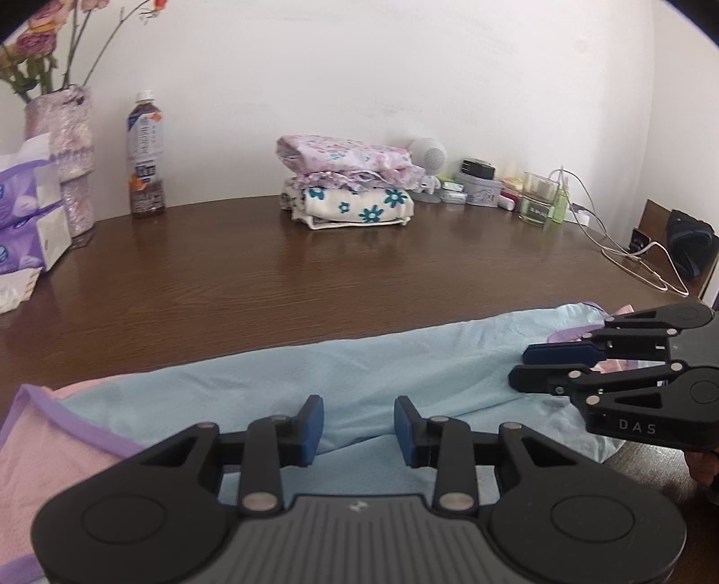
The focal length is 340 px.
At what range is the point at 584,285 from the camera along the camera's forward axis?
0.38 metres

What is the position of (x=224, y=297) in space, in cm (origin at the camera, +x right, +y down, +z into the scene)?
(-11.3, -2.3, 26.3)

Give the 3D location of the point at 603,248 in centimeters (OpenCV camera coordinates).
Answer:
(56.0, -17.6, 60.2)

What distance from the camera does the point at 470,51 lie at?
1.755 ft

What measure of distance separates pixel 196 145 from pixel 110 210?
19.1 centimetres

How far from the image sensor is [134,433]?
139 mm

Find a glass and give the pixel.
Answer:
(537, 198)

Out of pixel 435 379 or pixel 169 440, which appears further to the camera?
pixel 435 379

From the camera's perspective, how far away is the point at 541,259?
439 mm

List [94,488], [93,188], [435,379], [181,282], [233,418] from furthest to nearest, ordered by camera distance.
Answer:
[93,188]
[181,282]
[435,379]
[233,418]
[94,488]

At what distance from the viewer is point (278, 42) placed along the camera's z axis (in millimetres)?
414

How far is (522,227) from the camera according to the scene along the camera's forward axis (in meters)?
0.59

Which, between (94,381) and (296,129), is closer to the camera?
(94,381)

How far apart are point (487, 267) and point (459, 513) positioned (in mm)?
363

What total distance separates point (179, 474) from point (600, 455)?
0.21m

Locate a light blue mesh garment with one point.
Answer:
[405, 373]

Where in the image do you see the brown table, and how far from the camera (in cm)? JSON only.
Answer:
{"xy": [360, 279], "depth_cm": 31.3}

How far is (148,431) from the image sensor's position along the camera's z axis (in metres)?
0.14

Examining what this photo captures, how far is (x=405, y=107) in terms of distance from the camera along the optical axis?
57.7cm

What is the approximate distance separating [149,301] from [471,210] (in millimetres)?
607
